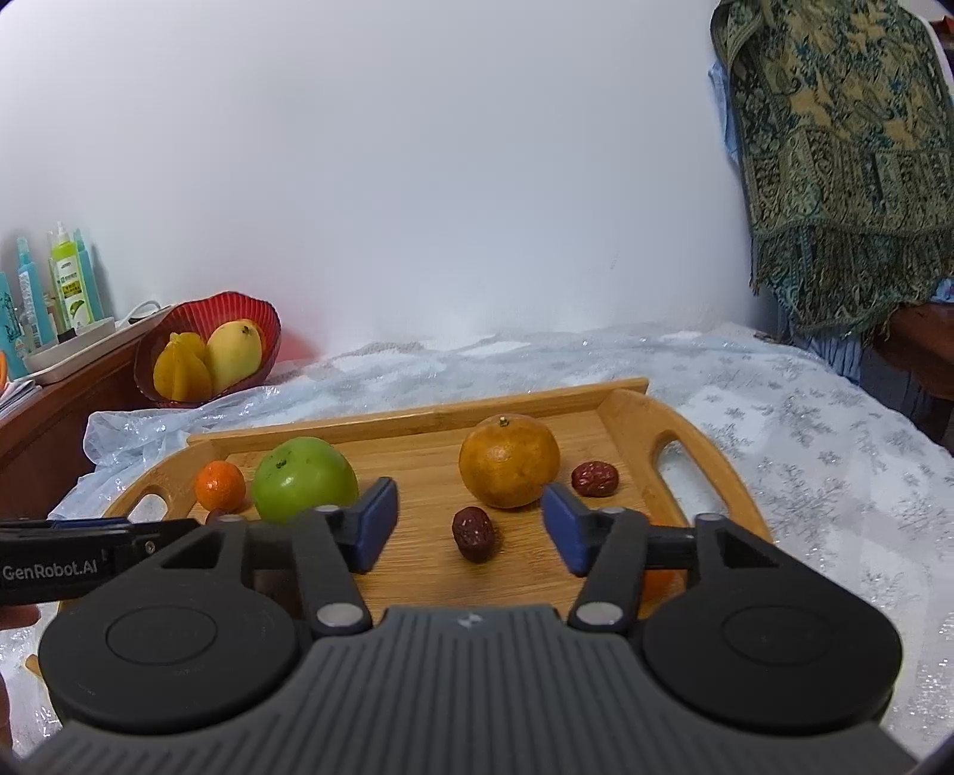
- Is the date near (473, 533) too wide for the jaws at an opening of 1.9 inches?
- No
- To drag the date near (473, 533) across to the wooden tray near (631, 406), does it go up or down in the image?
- Up
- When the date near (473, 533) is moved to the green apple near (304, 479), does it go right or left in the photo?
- Left
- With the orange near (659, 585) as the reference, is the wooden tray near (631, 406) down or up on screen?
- Up
